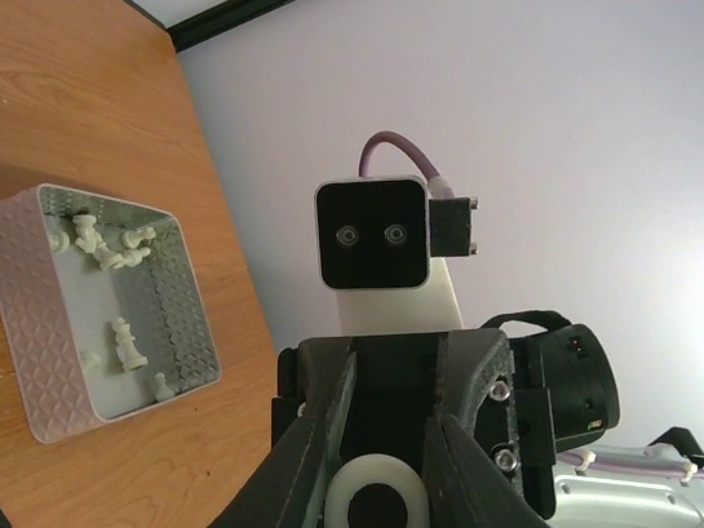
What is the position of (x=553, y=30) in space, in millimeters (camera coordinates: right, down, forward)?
(297, -345, 728)

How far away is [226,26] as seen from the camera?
0.82 metres

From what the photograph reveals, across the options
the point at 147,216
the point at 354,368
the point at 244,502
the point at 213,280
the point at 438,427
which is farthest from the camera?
the point at 213,280

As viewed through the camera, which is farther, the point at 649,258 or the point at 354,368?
the point at 649,258

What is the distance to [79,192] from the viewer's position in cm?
38.4

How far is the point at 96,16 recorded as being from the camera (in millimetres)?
585

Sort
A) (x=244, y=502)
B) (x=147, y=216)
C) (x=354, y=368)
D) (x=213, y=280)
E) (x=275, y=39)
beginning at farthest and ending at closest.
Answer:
(x=275, y=39) → (x=213, y=280) → (x=147, y=216) → (x=354, y=368) → (x=244, y=502)

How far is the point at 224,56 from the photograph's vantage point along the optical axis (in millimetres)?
828

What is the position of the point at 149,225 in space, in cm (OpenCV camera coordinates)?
(-20.0, -3.8, 50.4)

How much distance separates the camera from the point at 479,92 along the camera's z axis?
75.3 cm

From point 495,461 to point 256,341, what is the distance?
22.45 inches

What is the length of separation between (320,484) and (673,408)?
0.81 m

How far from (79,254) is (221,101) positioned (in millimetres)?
480

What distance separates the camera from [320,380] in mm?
136

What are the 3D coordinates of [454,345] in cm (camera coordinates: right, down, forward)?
(3.2, 2.6, 15.9)

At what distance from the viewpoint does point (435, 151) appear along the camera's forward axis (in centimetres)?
76.9

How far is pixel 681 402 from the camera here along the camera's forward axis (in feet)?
2.33

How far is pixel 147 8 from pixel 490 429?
32.00 inches

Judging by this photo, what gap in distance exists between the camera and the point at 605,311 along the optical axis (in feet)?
2.39

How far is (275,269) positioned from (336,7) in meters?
0.42

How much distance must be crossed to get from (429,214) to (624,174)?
652 millimetres

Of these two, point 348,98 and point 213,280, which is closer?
point 213,280
